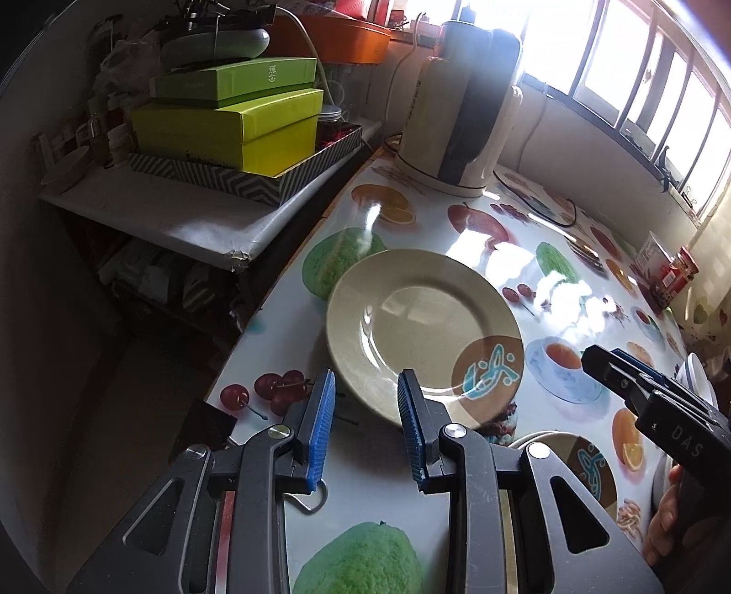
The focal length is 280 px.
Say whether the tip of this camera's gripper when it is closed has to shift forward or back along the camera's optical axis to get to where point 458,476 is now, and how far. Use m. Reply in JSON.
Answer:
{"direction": "back", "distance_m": 0.071}

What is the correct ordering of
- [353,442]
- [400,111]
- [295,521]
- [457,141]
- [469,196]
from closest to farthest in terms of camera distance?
1. [295,521]
2. [353,442]
3. [457,141]
4. [469,196]
5. [400,111]

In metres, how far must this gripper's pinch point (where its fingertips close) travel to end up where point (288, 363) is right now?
0.066

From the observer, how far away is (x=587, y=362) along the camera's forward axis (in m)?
0.133

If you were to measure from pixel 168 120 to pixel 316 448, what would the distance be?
389 mm

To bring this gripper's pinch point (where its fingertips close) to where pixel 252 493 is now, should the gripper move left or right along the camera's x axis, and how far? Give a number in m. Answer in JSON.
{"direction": "left", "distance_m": 0.026}

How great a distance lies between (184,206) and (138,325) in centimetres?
68.2

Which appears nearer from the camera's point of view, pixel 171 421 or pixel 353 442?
pixel 353 442

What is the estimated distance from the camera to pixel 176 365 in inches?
27.68

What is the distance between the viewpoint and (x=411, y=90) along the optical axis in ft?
1.444

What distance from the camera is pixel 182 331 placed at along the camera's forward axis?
70.4cm

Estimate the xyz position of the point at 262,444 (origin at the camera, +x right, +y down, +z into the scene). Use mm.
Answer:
(-29, 41, 71)

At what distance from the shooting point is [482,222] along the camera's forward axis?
0.314m

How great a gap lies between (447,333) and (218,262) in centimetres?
20.5

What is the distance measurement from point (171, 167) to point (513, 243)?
0.448m

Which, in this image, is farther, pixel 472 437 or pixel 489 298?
pixel 489 298

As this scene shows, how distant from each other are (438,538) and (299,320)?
6.81 inches

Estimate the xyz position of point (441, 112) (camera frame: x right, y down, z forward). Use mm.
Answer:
(93, -229, 265)

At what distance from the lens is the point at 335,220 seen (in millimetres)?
264

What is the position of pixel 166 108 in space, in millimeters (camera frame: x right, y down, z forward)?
(-248, -250, 219)

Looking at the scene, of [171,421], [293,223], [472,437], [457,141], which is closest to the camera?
[472,437]

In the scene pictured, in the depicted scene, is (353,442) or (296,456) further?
(353,442)

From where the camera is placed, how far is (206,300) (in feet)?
1.463

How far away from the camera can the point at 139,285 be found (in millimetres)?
459

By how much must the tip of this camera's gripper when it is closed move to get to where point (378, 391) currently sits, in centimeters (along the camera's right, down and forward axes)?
(0.9, 1.5, 2.7)

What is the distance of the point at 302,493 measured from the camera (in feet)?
0.214

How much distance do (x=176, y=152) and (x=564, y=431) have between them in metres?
0.514
